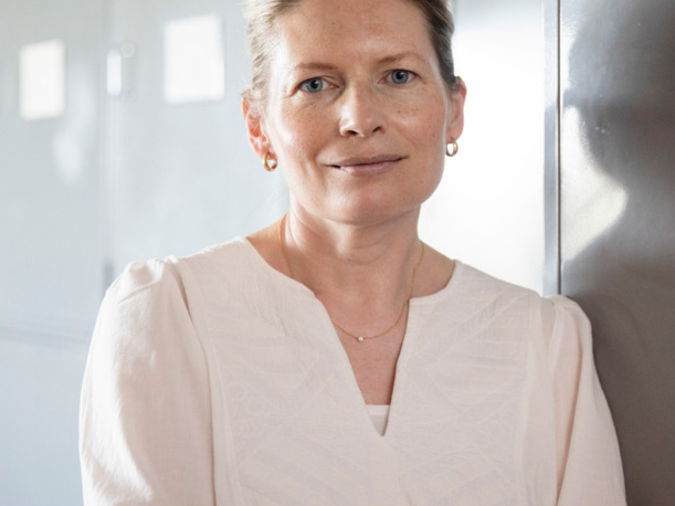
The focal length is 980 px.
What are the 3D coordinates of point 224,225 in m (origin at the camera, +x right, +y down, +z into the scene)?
(-0.23, -0.06, 2.03)

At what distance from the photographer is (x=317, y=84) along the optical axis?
1.30 m

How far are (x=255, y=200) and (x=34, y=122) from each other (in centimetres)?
91

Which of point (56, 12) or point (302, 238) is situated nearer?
point (302, 238)

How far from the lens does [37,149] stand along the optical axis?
8.40 ft

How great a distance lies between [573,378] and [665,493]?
0.62 feet

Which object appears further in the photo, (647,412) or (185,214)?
(185,214)

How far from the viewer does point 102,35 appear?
2.34m

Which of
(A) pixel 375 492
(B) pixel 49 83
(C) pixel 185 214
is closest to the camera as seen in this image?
(A) pixel 375 492

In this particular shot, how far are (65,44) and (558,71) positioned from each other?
1470mm

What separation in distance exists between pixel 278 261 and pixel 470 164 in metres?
0.40

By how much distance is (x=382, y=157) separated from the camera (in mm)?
1278

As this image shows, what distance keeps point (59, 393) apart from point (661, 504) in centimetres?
162

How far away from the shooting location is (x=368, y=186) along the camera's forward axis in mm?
1280

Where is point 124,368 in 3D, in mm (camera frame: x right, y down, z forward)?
(-272, 147, 1256)

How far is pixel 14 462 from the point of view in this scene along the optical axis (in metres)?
2.63

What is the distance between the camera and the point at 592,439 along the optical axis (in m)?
1.30

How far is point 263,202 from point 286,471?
78 centimetres

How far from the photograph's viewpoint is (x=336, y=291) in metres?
1.39

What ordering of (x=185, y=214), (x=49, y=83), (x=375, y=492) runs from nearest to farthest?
(x=375, y=492), (x=185, y=214), (x=49, y=83)

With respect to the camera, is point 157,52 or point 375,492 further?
point 157,52

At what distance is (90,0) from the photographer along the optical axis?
2.37m

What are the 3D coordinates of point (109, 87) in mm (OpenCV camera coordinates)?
(-537, -390, 2330)
